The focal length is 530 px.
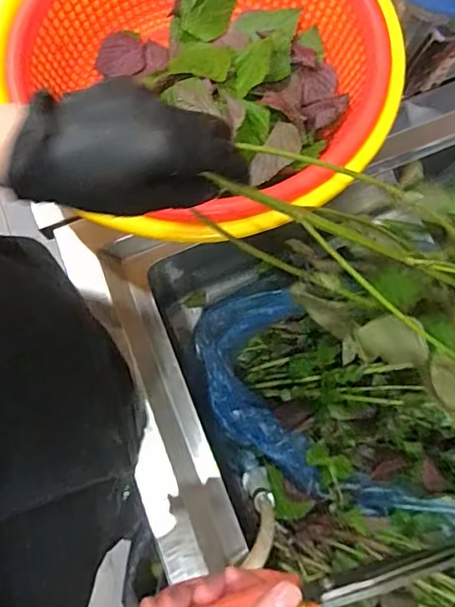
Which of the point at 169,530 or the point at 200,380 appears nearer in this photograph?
the point at 169,530

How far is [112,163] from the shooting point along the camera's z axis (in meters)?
0.283

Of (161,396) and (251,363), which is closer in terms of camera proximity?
(161,396)

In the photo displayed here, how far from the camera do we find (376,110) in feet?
1.598

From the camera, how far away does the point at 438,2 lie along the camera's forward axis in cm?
52.5

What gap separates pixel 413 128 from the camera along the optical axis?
0.658 meters

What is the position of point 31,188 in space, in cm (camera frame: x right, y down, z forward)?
(-11.1, -6.7, 28.4)

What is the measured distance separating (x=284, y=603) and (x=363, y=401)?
1.530 ft

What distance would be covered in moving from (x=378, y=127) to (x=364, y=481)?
484mm

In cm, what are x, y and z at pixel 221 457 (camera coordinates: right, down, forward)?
(-1.4, 21.6, 88.2)

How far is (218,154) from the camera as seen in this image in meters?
0.296

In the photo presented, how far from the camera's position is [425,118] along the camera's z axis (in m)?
0.661

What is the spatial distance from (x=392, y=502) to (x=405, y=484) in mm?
28

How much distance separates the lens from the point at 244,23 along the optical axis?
628mm

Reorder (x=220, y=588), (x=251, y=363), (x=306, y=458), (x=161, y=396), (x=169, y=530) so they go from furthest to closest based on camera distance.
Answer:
1. (x=251, y=363)
2. (x=306, y=458)
3. (x=161, y=396)
4. (x=169, y=530)
5. (x=220, y=588)

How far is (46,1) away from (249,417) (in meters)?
0.575

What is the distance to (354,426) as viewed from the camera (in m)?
0.806

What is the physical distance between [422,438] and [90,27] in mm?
711

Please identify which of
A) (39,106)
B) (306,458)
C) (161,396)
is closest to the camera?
(39,106)

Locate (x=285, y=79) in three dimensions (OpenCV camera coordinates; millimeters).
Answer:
(68, -268, 587)

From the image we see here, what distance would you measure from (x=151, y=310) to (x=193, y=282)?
297 mm

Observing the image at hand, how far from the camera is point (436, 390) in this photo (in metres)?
0.517

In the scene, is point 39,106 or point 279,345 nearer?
point 39,106
